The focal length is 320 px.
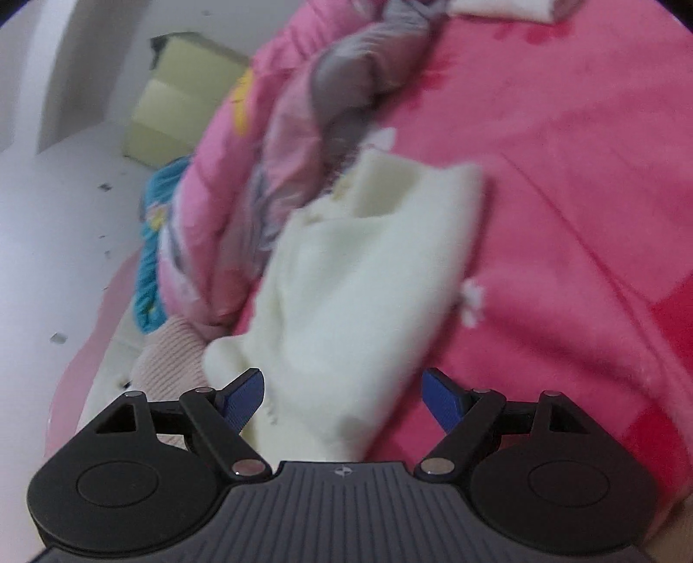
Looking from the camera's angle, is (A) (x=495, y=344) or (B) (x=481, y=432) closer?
(B) (x=481, y=432)

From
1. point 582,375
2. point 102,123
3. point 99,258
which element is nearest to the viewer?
point 582,375

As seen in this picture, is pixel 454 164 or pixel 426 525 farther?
pixel 454 164

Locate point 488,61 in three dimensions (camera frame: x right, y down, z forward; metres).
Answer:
(0.154, -0.252, 0.252)

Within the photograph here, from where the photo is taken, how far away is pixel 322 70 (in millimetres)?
404

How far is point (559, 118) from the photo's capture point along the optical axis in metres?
0.141

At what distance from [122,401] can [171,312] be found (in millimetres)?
729

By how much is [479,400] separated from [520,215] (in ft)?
0.359

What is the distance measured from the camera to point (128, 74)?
1.826 meters

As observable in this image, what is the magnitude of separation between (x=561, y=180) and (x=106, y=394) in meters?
1.532

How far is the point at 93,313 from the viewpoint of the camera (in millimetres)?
1285

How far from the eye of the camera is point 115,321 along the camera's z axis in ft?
4.339

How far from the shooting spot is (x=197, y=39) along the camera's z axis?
165.5cm

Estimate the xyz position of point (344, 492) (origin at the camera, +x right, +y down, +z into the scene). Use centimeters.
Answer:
(0.0, 3.5, 5.2)

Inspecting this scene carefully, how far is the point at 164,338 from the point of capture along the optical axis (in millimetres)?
664

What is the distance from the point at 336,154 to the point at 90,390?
1.368 meters

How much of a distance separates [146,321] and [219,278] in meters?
0.416

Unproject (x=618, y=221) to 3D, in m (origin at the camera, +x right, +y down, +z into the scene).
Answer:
(0.114, -0.032, 0.096)

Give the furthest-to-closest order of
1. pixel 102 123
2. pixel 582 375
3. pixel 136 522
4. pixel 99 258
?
pixel 102 123 > pixel 99 258 > pixel 582 375 > pixel 136 522

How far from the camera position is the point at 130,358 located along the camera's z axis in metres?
1.232

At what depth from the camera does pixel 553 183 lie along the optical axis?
0.443ft

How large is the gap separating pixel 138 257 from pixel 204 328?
1309 millimetres
